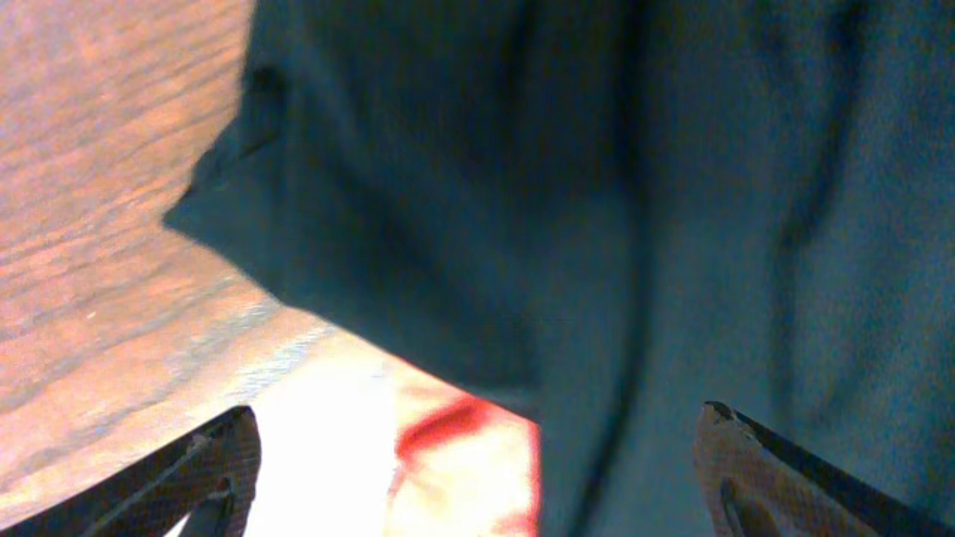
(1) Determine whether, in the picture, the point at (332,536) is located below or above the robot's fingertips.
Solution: below
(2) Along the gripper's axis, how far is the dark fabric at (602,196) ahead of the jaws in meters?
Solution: around 0.092 m
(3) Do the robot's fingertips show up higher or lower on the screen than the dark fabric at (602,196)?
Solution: lower
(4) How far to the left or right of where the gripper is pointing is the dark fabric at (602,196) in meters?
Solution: right: 0.044 m
